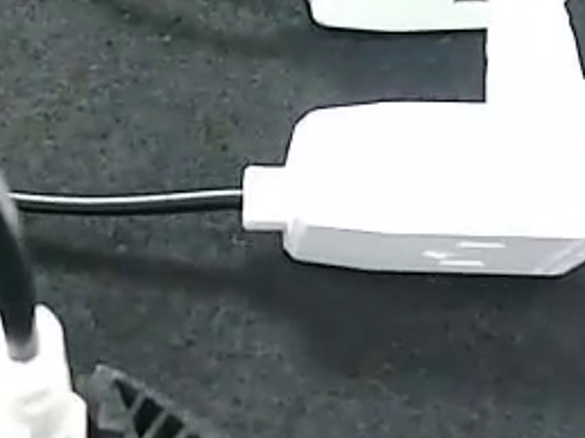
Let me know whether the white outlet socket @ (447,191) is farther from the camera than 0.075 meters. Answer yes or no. yes
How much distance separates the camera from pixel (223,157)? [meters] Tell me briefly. 0.188 meters.
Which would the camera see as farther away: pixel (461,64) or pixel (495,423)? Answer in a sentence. My answer is pixel (461,64).
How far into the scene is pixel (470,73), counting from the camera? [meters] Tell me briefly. 0.206 meters or so.
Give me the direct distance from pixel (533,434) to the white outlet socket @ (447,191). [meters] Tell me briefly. About 0.041 meters.
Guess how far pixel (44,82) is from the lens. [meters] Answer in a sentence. The depth is 0.192 meters.
